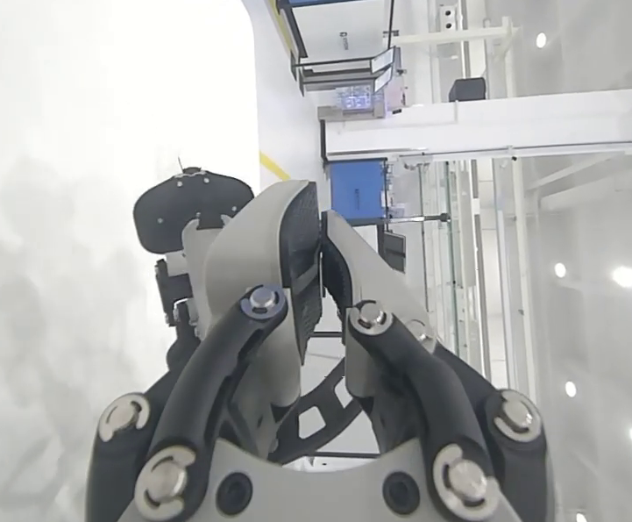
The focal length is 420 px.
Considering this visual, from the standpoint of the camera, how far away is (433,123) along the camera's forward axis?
3.304 metres

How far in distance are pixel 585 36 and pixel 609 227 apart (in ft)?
5.384

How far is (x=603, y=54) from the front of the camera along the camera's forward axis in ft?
9.849

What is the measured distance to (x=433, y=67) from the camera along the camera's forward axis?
4199mm

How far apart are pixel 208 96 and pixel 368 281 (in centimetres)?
44.9

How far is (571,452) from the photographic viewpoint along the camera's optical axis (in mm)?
4085

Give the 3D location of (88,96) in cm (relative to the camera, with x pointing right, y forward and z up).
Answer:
(-16.2, 26.9, 11.7)

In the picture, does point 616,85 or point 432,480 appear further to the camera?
point 616,85

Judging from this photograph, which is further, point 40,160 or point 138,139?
point 138,139

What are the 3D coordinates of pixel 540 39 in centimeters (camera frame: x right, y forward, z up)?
(223.2, 368.9, 220.0)

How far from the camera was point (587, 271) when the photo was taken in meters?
3.631

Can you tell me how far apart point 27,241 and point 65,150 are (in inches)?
2.55

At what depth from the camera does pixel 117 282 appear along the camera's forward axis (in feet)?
1.021

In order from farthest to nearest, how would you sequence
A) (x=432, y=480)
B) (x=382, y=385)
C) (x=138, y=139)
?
1. (x=138, y=139)
2. (x=382, y=385)
3. (x=432, y=480)

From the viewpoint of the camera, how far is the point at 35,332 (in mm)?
235

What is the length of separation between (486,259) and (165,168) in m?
4.932

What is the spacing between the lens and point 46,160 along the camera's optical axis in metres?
0.237

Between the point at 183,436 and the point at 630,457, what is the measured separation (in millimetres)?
4396

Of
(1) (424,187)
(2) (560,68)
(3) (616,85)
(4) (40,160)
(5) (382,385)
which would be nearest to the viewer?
(5) (382,385)

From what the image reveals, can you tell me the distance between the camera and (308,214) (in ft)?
0.387

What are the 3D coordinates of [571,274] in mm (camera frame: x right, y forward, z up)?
(2461, 3865, -112)

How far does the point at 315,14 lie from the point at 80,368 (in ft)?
12.277
